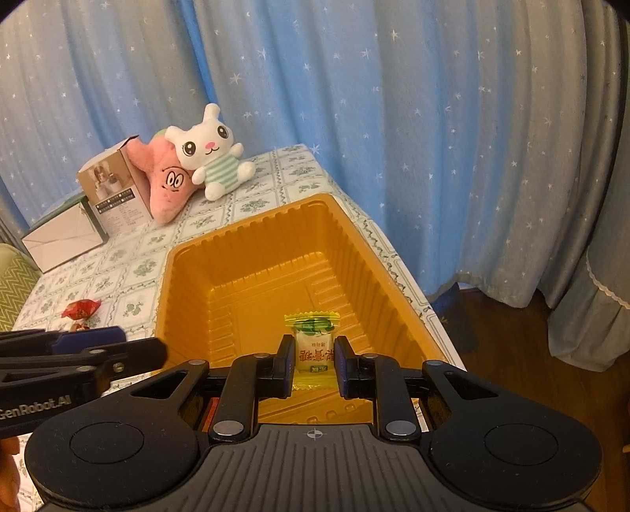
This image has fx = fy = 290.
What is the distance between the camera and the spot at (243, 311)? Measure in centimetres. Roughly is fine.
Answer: It's roughly 34 centimetres from the lens.
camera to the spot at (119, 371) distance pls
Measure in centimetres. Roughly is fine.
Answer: It's roughly 12 centimetres from the lens.
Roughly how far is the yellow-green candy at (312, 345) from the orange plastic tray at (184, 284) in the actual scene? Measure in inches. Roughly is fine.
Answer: That's roughly 9 inches.
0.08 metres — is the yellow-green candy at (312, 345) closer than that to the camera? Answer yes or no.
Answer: No
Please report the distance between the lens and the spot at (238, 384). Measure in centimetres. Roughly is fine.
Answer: 8 centimetres or so.
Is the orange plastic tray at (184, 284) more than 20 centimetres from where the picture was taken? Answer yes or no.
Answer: Yes
